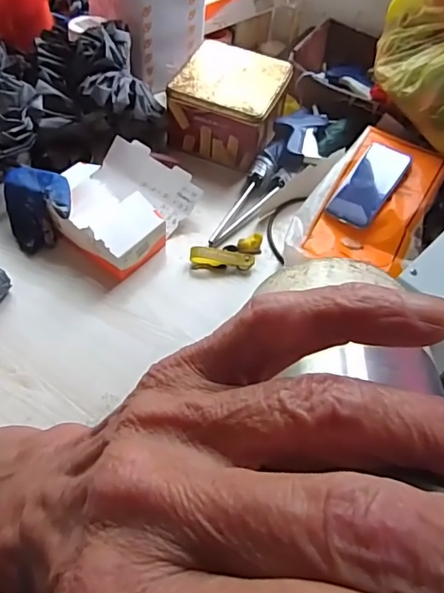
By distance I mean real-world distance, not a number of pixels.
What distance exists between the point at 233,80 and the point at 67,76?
0.30m

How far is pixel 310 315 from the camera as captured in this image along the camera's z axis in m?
0.11

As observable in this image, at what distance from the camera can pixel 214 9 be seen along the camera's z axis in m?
1.05

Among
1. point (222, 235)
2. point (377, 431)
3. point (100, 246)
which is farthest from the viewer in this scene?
point (222, 235)

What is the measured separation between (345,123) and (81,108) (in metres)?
0.49

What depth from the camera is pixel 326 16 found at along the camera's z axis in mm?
1087

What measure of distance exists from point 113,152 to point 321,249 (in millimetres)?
416

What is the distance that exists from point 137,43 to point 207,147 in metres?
0.25

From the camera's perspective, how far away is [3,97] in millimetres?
846

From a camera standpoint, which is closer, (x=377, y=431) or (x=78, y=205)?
(x=377, y=431)

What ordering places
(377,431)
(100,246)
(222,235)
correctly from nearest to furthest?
(377,431) < (100,246) < (222,235)

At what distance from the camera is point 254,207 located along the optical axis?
0.90 meters

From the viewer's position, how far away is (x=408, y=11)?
0.93 meters

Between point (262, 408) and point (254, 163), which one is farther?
point (254, 163)

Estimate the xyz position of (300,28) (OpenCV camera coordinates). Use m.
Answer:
(0.171, -0.588, 1.126)

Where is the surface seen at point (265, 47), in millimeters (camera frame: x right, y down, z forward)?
(100, -574, 1179)

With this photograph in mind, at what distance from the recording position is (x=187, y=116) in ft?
3.04

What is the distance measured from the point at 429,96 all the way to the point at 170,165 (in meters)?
0.45

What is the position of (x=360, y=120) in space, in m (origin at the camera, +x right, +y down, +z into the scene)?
(0.262, -0.334, 0.974)

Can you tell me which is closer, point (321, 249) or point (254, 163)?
point (321, 249)

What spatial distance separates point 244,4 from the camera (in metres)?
1.06

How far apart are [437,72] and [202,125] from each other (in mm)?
400

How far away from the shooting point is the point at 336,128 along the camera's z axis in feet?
3.15
